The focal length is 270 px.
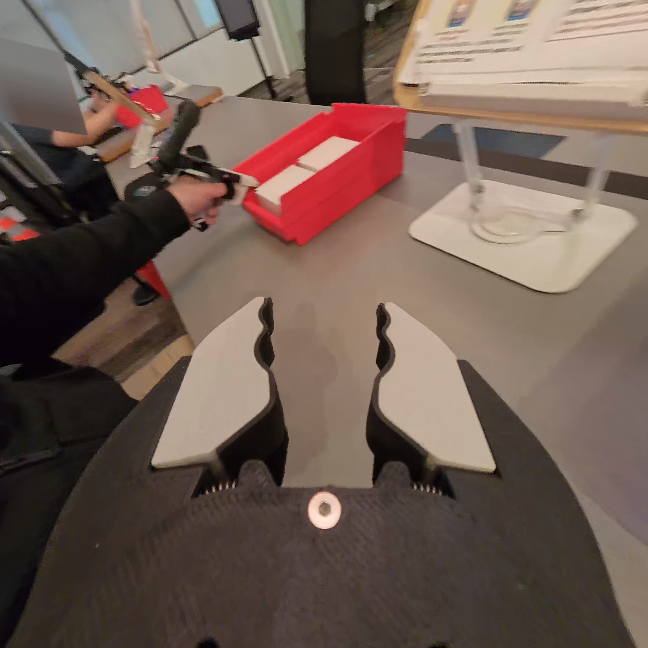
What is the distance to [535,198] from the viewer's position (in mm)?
393

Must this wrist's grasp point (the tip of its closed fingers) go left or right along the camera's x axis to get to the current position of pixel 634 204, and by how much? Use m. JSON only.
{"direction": "right", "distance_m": 0.393}

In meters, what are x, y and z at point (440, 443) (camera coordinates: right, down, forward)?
(0.028, 0.029, 0.065)

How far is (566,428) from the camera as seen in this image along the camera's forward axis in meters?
0.235

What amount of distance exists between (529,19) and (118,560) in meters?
0.421

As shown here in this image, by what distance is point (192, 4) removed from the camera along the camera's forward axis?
357.5cm

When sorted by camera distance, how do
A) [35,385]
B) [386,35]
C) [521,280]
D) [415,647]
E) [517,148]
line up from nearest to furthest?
1. [415,647]
2. [35,385]
3. [521,280]
4. [517,148]
5. [386,35]

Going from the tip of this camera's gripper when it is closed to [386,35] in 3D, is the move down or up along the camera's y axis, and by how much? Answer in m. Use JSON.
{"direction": "up", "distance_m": 4.140}

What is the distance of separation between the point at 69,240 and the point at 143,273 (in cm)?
133.7

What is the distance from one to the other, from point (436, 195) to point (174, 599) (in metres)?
0.550

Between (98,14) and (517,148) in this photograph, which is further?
(98,14)

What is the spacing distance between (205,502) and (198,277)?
21.74 inches

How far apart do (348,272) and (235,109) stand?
4.399 feet

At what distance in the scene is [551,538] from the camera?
50 mm

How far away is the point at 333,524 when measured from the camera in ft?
0.160

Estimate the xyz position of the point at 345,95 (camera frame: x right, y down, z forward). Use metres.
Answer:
(0.091, -0.969, 1.154)

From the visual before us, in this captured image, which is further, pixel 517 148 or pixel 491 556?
pixel 517 148

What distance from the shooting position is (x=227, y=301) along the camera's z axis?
46.9 cm

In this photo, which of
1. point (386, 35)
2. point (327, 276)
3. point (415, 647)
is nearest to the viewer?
point (415, 647)

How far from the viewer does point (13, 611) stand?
6.31 inches

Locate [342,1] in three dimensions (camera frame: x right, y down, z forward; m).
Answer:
(0.070, -1.200, 1.012)

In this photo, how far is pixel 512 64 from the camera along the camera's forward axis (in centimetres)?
24.7

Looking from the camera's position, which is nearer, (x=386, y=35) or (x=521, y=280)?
(x=521, y=280)

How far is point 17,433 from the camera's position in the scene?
0.214 m

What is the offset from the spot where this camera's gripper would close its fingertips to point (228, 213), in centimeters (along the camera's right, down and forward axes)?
(-23.5, -26.1, 52.6)

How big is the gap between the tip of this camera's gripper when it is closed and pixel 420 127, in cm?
70.2
